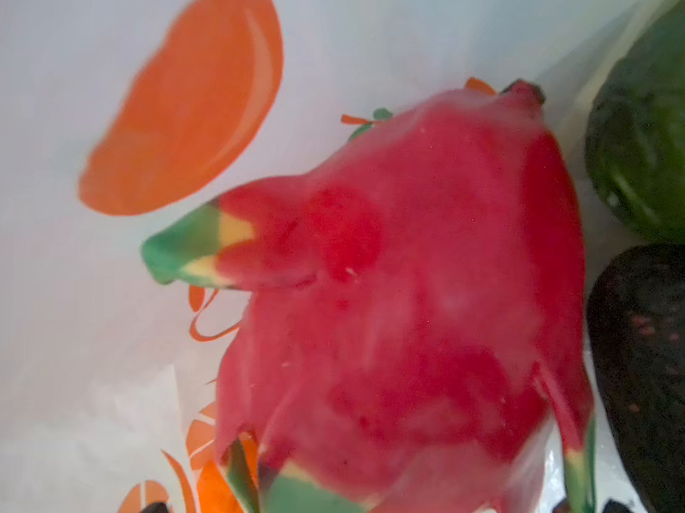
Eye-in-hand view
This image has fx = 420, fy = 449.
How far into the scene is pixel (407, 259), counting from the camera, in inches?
3.4 in from the camera.
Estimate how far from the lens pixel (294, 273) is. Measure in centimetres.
Estimated at 9.1 cm.
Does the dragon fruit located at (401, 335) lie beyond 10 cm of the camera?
no
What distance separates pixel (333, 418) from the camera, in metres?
0.084 m or so.
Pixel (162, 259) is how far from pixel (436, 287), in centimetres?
About 5.8 cm.
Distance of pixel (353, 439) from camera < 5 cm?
no
